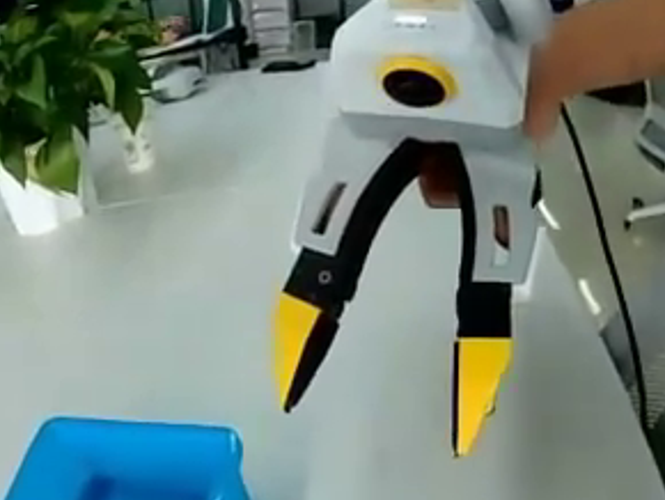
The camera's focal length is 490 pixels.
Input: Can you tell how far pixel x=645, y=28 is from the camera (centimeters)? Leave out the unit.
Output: 22
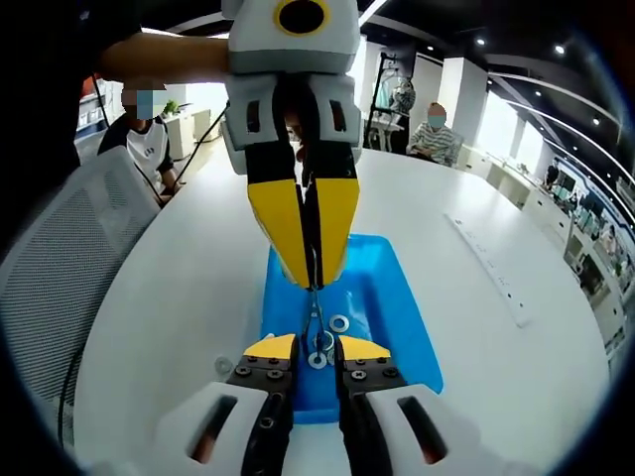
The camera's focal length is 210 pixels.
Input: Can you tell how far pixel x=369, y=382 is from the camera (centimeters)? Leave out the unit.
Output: 7
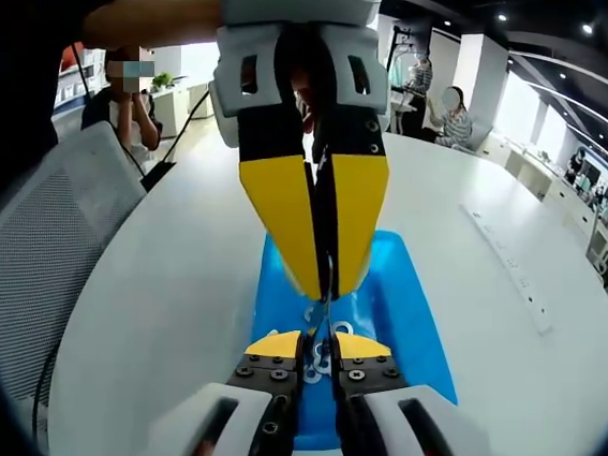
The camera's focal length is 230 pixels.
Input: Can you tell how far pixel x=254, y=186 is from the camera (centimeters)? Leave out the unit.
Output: 7
